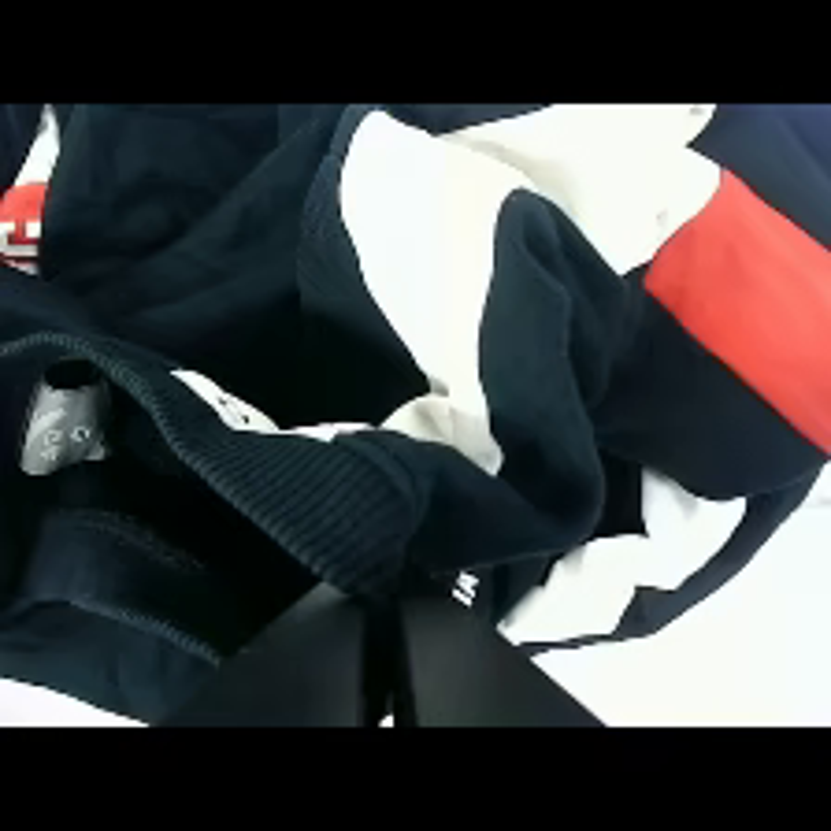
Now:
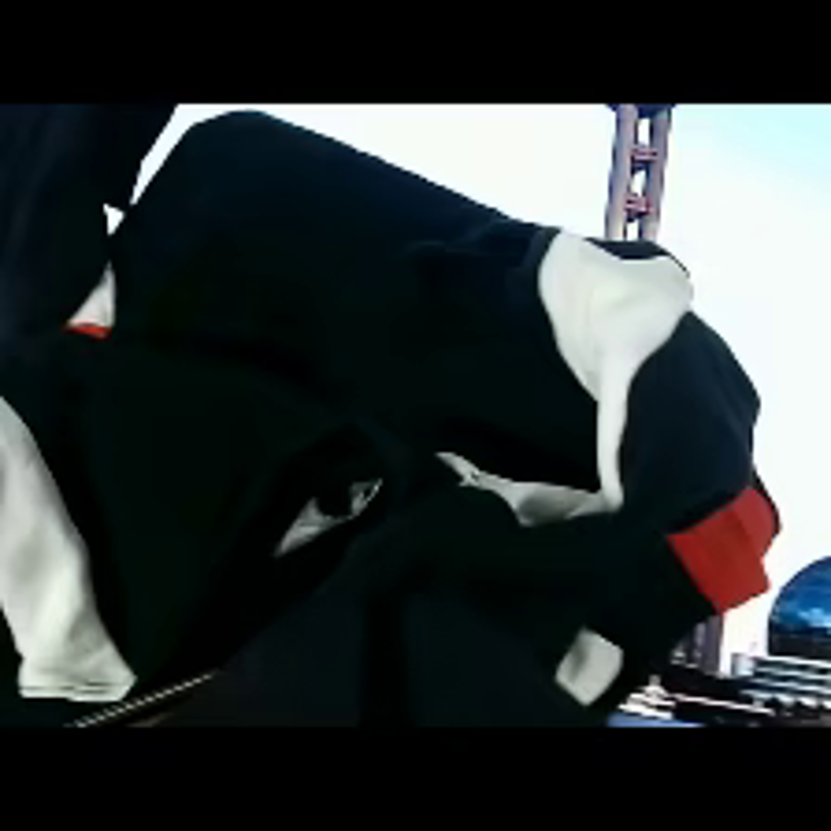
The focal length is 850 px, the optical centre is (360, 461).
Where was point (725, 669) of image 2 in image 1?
out of view
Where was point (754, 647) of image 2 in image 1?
out of view
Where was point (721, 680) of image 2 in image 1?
out of view
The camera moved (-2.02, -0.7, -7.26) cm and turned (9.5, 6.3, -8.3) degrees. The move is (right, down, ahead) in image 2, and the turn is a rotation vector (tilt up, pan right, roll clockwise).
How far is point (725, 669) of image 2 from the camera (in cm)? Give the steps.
In image 1: out of view, so can't triangulate
Depth ≈ 38.8 cm
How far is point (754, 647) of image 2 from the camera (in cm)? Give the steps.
In image 1: out of view, so can't triangulate
Depth ≈ 38.7 cm
